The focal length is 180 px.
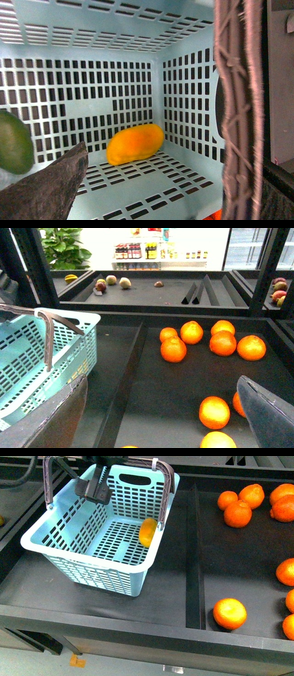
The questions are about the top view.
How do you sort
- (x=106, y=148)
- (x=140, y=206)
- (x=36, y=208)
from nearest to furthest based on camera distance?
(x=36, y=208) < (x=140, y=206) < (x=106, y=148)

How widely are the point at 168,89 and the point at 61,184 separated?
328 mm

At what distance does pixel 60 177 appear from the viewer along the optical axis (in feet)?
0.254

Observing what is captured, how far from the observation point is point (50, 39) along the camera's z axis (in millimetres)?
261

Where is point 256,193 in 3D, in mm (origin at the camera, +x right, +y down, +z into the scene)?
(44, 32, 73)

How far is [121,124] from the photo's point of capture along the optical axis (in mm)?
370

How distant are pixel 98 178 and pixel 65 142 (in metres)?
0.085

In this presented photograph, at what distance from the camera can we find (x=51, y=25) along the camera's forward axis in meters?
0.220

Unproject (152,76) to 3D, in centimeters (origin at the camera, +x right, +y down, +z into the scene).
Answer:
(1.3, -7.8, 39.5)

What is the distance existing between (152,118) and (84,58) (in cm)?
18.6

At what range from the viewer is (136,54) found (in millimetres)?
367

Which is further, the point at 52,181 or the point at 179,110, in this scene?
the point at 179,110

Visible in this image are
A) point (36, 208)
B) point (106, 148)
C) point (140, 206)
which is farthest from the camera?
point (106, 148)

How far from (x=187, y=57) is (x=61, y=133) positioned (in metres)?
0.260

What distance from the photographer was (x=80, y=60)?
31.6cm

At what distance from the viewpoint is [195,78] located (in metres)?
0.327

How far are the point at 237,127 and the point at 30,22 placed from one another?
242 millimetres

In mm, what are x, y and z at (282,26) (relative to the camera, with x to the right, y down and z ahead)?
(515, -327, 691)

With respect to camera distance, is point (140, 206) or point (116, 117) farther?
point (116, 117)

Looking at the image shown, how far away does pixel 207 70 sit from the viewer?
306 millimetres

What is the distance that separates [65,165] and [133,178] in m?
0.242

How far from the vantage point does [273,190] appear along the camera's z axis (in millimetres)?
77
